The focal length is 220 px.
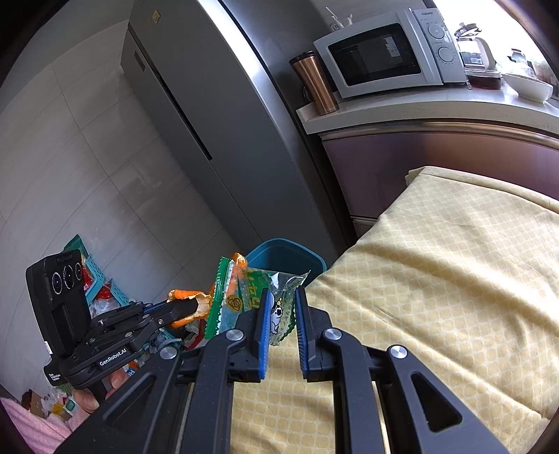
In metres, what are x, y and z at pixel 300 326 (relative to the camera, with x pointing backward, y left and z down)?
(-0.081, -0.008, 0.034)

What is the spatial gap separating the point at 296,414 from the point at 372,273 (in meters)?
0.15

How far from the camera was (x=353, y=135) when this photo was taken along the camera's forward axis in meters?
0.50

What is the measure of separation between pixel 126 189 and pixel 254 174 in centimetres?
88.6

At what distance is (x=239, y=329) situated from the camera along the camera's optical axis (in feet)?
0.27

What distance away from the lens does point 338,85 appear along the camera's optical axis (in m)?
0.58

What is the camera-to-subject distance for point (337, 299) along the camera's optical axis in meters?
0.20

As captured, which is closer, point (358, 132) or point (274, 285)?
point (274, 285)

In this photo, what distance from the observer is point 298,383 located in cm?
14.9

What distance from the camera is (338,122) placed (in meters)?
0.49

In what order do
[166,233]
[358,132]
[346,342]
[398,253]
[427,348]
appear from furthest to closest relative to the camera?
[166,233] > [358,132] > [398,253] > [427,348] > [346,342]

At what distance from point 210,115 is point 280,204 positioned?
1.453 feet

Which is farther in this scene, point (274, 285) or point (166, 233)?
point (166, 233)

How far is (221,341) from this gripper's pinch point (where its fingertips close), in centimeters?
6.2

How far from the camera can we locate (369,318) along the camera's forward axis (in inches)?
6.53

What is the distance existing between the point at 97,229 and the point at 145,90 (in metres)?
0.87

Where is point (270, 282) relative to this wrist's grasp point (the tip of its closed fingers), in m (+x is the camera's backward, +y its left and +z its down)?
(-0.001, 0.008, -0.012)

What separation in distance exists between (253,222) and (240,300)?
3.244 ft

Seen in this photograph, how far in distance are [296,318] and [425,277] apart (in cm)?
14.4

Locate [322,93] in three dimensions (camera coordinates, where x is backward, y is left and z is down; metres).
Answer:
(-0.501, -0.118, -0.425)

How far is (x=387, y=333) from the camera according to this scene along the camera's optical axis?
14.7 cm

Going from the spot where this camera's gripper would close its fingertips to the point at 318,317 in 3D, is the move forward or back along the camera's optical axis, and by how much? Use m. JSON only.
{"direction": "back", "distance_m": 0.043}

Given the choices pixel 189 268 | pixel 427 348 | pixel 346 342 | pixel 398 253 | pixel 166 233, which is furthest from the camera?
pixel 189 268

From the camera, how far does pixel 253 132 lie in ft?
1.98

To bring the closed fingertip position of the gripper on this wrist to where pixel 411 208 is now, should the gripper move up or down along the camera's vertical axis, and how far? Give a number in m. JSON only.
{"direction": "up", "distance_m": 0.078}

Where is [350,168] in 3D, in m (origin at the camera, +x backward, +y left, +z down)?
(-0.597, -0.206, -0.220)

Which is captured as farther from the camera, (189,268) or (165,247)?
(189,268)
